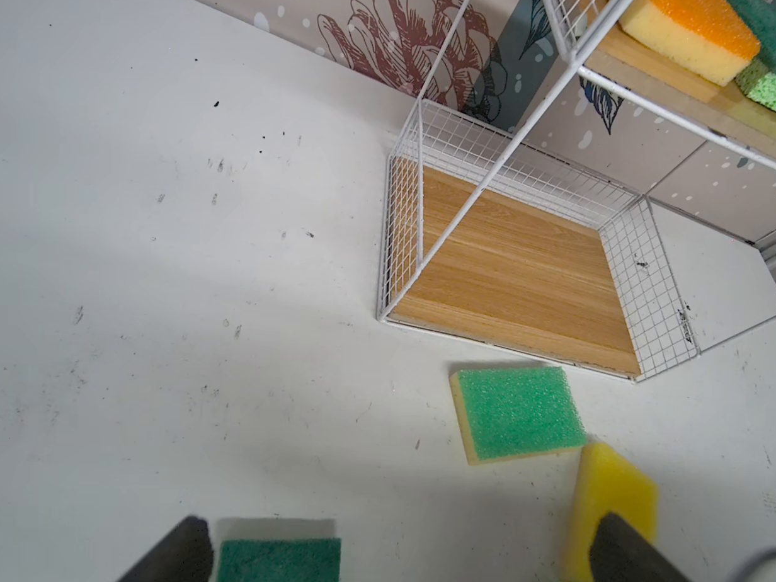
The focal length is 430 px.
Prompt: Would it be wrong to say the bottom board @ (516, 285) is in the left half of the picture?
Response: Yes.

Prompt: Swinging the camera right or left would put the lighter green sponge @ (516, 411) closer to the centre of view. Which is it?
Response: Right.

